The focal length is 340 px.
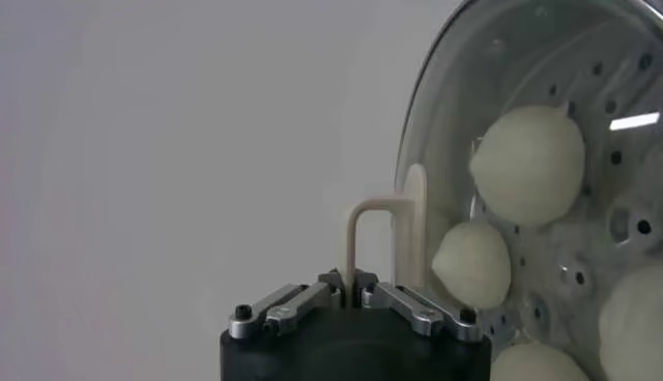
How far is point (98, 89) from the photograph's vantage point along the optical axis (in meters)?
0.498

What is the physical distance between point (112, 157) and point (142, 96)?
0.336 ft

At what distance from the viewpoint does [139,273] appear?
526mm

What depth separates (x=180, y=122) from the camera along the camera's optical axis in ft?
1.674

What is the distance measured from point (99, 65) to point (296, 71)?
28.8 centimetres

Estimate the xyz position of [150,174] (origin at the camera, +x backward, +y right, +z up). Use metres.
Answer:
(-0.514, -0.277, 0.026)

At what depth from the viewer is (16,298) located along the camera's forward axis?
0.524 metres

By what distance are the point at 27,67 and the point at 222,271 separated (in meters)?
0.410

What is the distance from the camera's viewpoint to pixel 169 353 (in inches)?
21.25

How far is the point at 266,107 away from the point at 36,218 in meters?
0.391

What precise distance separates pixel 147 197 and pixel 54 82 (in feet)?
0.693

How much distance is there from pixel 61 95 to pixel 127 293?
31.2 centimetres

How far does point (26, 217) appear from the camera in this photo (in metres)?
0.514

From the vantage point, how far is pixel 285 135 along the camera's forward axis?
52.2 cm

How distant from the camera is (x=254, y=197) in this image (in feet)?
1.727

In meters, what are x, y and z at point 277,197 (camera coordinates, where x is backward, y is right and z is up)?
(-0.528, -0.087, -0.008)

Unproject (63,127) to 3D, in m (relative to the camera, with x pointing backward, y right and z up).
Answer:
(-0.501, -0.401, 0.095)

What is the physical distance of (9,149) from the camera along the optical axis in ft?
1.653
